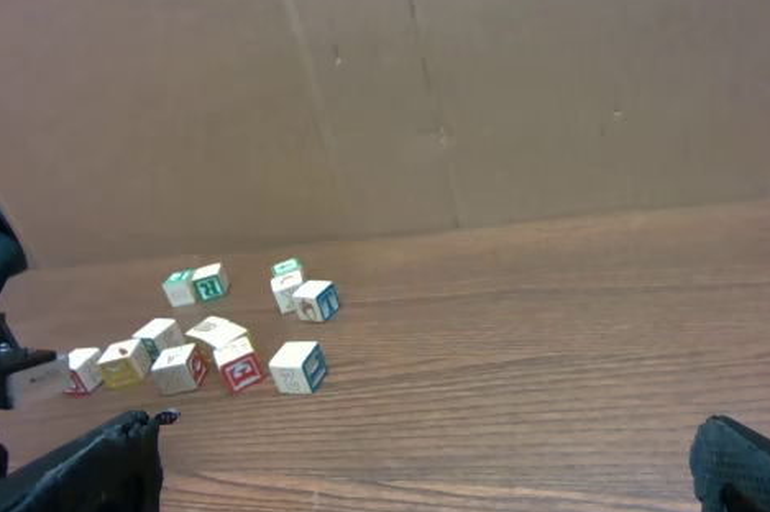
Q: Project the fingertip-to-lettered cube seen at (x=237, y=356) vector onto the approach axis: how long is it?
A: approximately 28.8 cm
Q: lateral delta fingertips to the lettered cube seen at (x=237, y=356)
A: left: 16.8 cm
